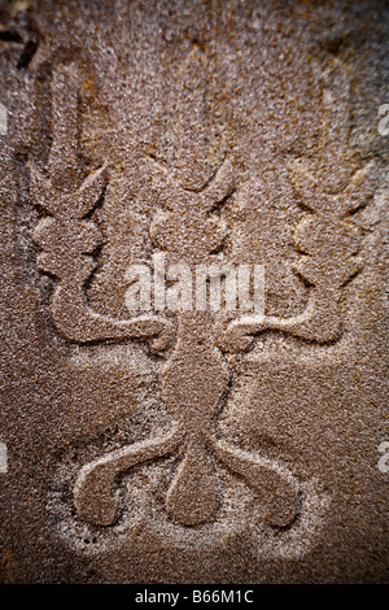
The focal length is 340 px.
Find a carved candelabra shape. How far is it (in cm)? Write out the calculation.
Pixel: (195, 327)
Edges: (70, 66), (269, 522)
Size in the image = sqrt((269 - 70)^2 + (522 - 66)^2) = 498 px
Real size ≈ 32.0 cm
Distance = focal length * real size / size in the image = 340 * 32.0 / 498 = 21.8 cm
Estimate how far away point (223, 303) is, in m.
0.22
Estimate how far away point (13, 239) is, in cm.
21.9
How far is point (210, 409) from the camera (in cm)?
22.3
